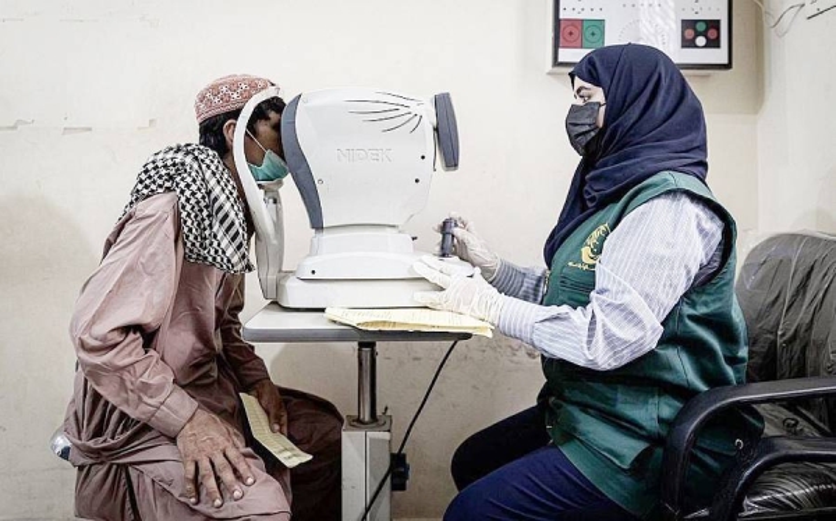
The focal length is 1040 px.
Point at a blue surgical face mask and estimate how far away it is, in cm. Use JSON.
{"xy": [268, 166], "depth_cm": 226.5}
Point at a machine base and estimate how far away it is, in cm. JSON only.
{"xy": [349, 293], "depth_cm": 209.6}
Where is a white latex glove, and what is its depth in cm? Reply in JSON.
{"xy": [457, 291], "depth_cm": 207.7}
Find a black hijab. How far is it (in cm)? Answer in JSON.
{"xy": [633, 133], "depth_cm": 214.1}
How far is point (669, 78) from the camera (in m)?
2.14
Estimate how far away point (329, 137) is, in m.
2.09
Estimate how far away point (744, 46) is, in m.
2.98
